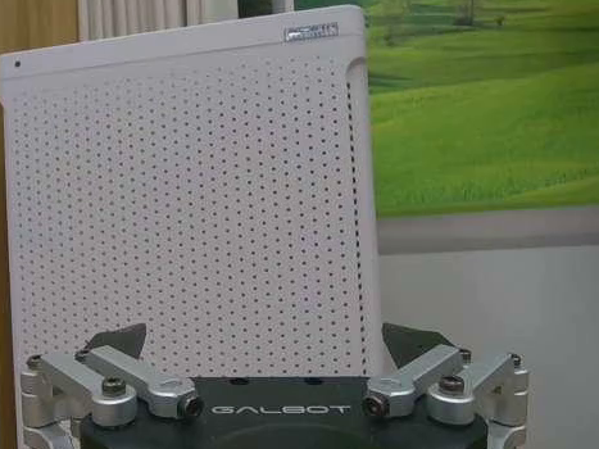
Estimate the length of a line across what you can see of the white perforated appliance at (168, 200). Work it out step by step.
Actual size ≈ 53.5 cm
Opposite edges: (8, 209), (373, 190)
Size in the image = sqrt((373 - 8)^2 + (209 - 190)^2) = 365 px
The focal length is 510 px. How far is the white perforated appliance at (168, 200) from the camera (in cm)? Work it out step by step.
Distance from the camera = focal length * actual size / size in the image = 510 * 53.5 / 365 = 74.8 cm
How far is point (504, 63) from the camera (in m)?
1.074
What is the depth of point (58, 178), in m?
0.742
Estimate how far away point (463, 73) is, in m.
1.093
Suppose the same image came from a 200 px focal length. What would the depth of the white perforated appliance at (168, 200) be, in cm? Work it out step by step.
Distance from the camera = focal length * actual size / size in the image = 200 * 53.5 / 365 = 29.3 cm
